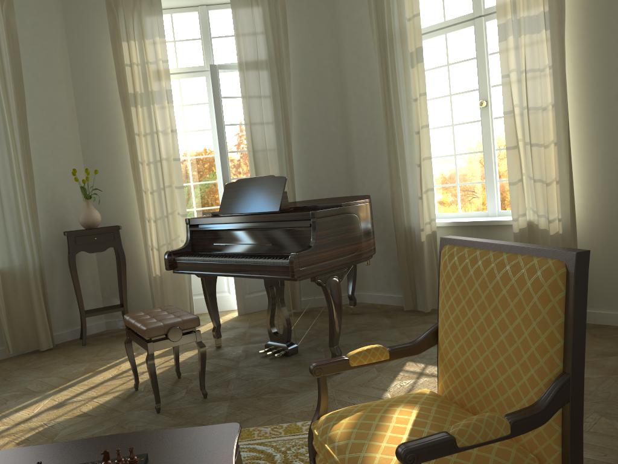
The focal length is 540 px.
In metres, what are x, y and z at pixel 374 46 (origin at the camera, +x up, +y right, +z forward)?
(1.78, 0.63, 5.16)

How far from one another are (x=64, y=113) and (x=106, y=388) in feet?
9.90

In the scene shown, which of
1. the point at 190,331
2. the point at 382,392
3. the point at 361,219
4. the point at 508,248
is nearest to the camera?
the point at 508,248

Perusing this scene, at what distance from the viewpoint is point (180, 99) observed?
594cm

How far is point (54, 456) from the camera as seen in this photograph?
6.06ft

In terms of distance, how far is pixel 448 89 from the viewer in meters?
5.22

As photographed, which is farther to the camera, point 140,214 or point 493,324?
point 140,214

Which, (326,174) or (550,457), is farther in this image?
(326,174)

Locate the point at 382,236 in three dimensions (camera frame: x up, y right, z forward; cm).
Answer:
(-5, 77, 560)

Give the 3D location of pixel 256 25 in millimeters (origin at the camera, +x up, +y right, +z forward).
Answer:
(2095, -537, 5441)

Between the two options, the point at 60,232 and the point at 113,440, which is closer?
the point at 113,440

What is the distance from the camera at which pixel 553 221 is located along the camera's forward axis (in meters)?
4.21

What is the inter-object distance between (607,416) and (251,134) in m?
3.94

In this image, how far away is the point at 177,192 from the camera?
5549 mm

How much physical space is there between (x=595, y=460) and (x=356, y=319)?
294 cm

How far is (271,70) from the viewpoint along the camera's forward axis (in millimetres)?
5474

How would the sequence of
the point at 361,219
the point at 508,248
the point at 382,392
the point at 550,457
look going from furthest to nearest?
the point at 361,219 → the point at 382,392 → the point at 508,248 → the point at 550,457

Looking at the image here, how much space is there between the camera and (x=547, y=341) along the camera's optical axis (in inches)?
57.1

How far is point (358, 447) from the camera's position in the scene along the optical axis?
1547 mm

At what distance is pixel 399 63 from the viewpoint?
501cm

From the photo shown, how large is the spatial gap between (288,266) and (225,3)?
370cm

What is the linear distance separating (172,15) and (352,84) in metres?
2.13

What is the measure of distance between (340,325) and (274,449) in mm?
1159
